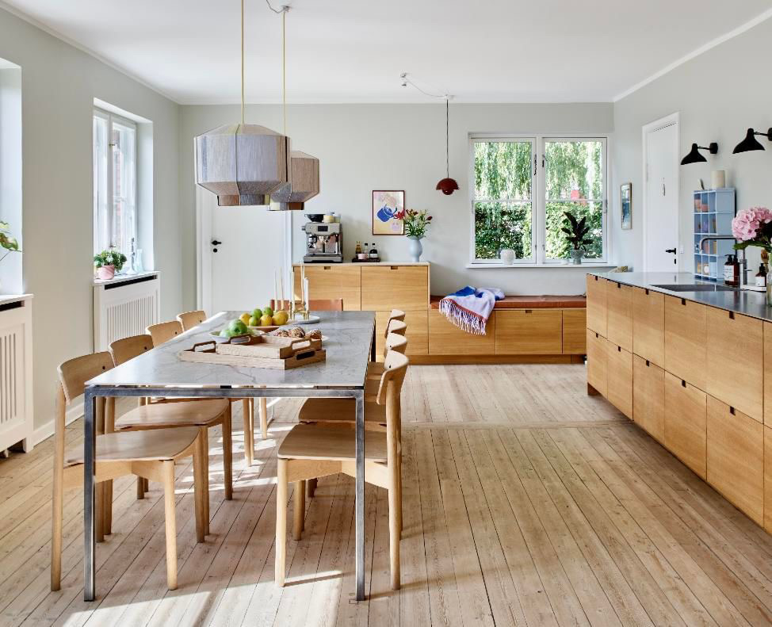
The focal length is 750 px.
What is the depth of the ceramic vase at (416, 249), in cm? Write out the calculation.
Opposite edges: (414, 235), (417, 262)
Physical size ≈ 27.7 cm
Size in the image = √((417 - 414)² + (262 - 235)²) = 27 px
Depth = focal length × physical size / size in the image = 750 × 27.7 / 27 = 769.4 cm
